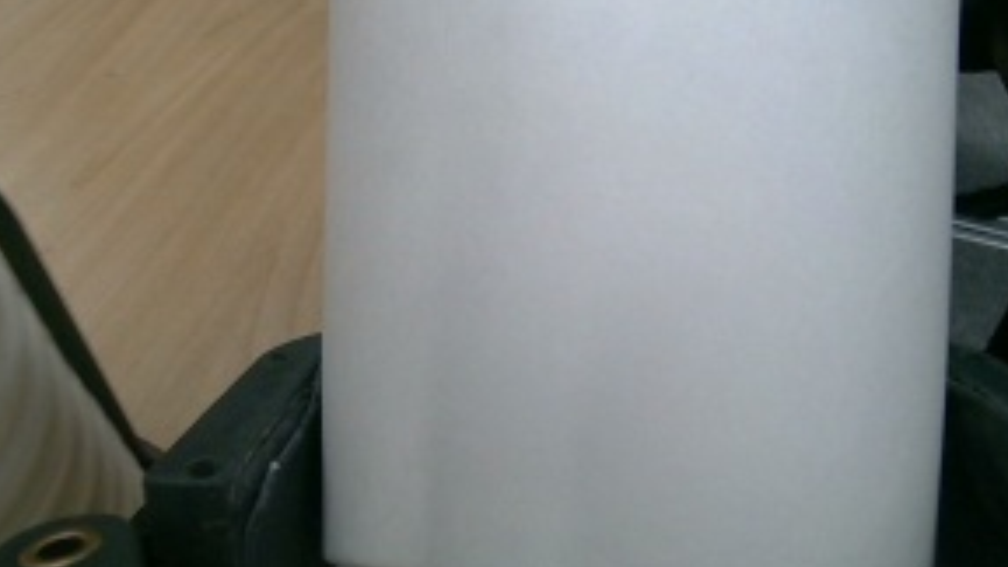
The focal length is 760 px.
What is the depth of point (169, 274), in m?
0.284
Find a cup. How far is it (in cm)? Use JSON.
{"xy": [635, 267], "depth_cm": 6.4}
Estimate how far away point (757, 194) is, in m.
0.064
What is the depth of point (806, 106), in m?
0.064
